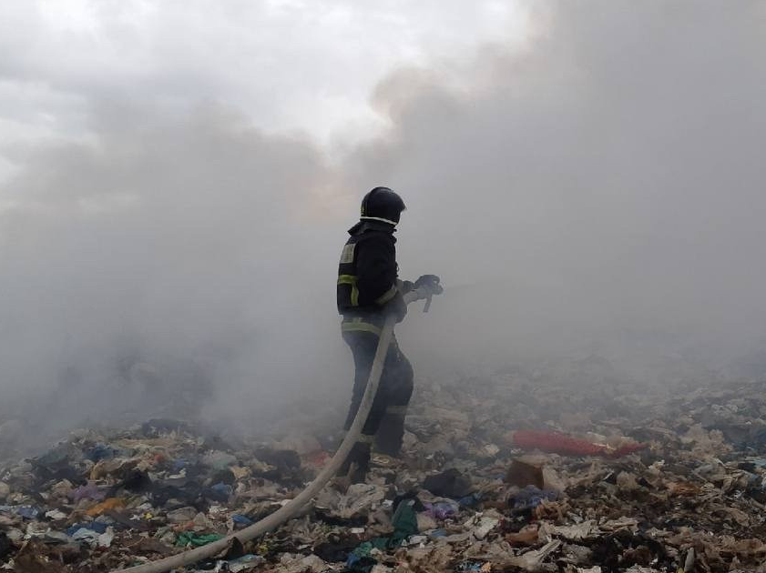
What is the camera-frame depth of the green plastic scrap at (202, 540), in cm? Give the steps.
Edges: (176, 537), (223, 537)
Physical span across the view ≈ 28.6 cm
Span in pixels = 223 - 176 = 47 px
Focal length ≈ 740 px
Distance = focal length * physical span / span in pixels = 740 * 28.6 / 47 = 450.3 cm
